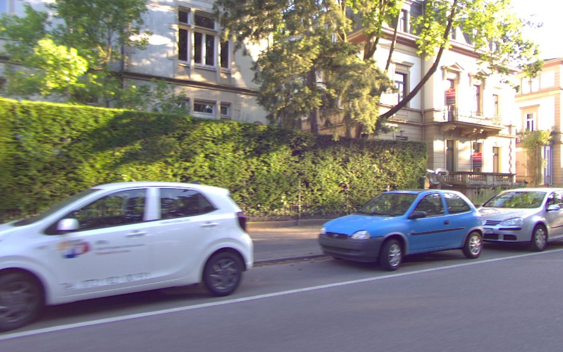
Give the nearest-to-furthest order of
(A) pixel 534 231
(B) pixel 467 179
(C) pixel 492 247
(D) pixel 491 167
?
1. (C) pixel 492 247
2. (A) pixel 534 231
3. (B) pixel 467 179
4. (D) pixel 491 167

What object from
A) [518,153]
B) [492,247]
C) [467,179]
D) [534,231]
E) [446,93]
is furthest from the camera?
[518,153]

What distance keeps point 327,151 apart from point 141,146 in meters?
6.47

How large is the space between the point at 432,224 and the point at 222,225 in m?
4.39

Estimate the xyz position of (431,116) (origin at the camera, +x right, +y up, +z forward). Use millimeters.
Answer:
(9649, 3706, 24632)

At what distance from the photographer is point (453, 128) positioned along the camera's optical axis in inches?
1024

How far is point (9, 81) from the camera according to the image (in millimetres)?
10840

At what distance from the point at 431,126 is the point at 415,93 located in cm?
239

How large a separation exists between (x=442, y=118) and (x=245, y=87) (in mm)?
13680

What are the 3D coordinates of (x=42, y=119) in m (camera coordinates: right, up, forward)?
(-5.84, 1.31, 9.01)

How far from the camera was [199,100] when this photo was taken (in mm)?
20445

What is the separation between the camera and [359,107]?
11.5 metres

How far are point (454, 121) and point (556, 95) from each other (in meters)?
17.3

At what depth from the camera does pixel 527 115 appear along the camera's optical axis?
124ft

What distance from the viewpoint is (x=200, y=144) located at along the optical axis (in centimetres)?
1108

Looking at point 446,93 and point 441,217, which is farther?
point 446,93

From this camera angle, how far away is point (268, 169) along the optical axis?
1229cm

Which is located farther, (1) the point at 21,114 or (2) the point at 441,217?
(1) the point at 21,114

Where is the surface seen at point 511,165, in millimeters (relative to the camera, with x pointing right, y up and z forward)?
(18526, 819, 31125)

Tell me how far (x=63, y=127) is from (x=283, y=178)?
651 centimetres

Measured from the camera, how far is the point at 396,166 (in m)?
15.5

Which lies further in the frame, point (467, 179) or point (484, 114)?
point (484, 114)

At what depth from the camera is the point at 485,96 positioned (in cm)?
2794
